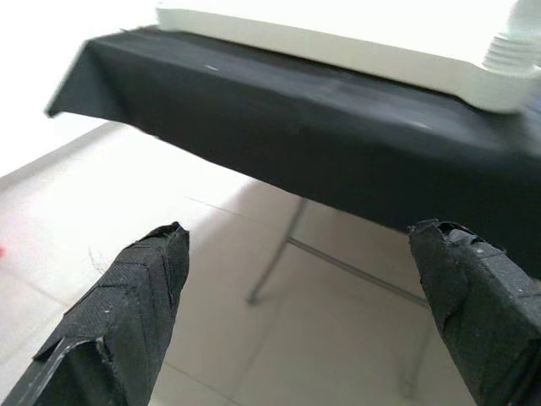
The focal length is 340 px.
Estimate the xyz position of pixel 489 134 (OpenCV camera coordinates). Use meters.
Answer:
(0.181, -0.053, 0.281)

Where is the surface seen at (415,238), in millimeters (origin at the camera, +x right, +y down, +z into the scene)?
(42, 11, 100)

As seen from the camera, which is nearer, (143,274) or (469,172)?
(143,274)

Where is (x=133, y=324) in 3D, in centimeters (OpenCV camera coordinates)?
(-2.8, 2.5, 6.8)

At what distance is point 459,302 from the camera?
77mm

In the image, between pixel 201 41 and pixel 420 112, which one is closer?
pixel 420 112

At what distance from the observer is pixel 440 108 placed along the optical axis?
0.31 m

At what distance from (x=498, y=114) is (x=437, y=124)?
0.224 feet

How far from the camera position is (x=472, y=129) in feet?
0.94

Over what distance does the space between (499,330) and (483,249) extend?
19 mm

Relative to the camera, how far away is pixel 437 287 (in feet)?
0.28

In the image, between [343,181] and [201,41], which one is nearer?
[343,181]

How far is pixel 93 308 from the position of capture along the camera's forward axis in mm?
64

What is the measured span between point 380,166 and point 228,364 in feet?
2.33

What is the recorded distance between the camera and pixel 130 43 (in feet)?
1.51

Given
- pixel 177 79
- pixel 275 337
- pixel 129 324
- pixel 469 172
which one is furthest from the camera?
pixel 275 337

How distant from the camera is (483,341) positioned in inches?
2.75

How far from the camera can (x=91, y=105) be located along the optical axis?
0.51m

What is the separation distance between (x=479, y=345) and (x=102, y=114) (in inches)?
21.74

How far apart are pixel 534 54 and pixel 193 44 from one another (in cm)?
37.8

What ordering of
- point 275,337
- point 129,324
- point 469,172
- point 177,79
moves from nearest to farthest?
point 129,324
point 469,172
point 177,79
point 275,337

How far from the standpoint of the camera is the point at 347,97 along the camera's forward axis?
32.8 centimetres

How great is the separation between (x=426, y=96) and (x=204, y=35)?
0.32 metres
